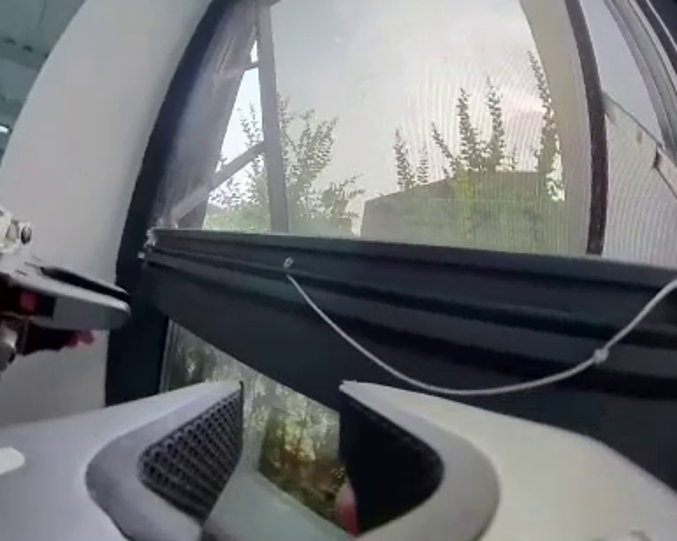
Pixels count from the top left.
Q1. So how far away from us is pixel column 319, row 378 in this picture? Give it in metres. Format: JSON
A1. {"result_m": 0.210}

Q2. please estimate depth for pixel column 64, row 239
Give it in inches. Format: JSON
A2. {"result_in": 11.6}

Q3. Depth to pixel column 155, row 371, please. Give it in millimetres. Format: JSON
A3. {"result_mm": 478}

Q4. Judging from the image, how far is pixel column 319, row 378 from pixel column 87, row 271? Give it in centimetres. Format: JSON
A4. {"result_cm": 43.8}

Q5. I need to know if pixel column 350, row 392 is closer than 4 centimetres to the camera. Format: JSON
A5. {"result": false}

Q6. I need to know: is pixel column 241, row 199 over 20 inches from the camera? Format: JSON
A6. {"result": true}

